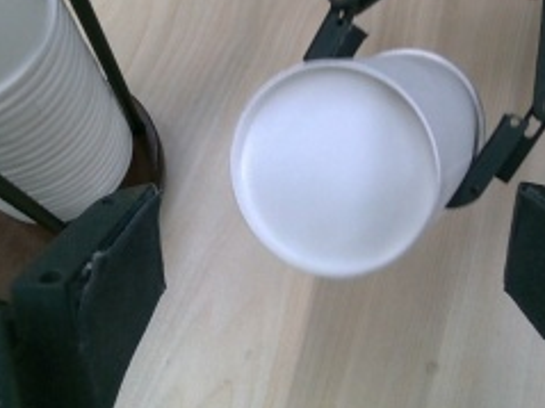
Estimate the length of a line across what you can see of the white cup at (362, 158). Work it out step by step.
Actual size: about 5.3 cm
Opposite edges: (269, 82), (435, 218)
Size in pixels = sqrt((435 - 269)^2 + (218 - 82)^2) = 215 px
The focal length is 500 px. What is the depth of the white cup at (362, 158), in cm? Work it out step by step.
Distance from the camera = focal length * actual size / size in pixels = 500 * 5.3 / 215 = 12.3 cm
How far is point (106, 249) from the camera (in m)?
0.074
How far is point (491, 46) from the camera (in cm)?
29.9
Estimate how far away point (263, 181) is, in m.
0.133
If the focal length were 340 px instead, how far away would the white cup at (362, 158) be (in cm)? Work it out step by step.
Distance from the camera = focal length * actual size / size in pixels = 340 * 5.3 / 215 = 8.4 cm
